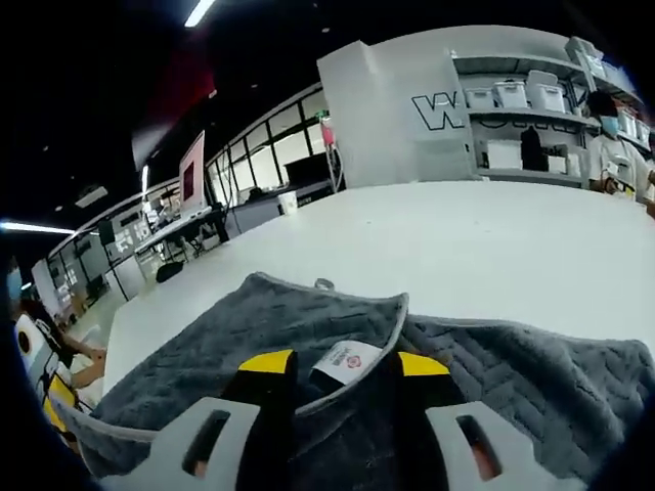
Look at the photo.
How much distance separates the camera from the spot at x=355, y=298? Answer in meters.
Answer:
0.200
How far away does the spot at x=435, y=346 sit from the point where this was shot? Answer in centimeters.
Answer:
13.4
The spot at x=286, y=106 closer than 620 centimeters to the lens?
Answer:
Yes
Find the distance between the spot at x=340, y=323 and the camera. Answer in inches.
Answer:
6.3
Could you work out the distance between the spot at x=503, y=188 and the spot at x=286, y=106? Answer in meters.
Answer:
4.086
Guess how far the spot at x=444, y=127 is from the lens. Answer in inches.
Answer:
77.4
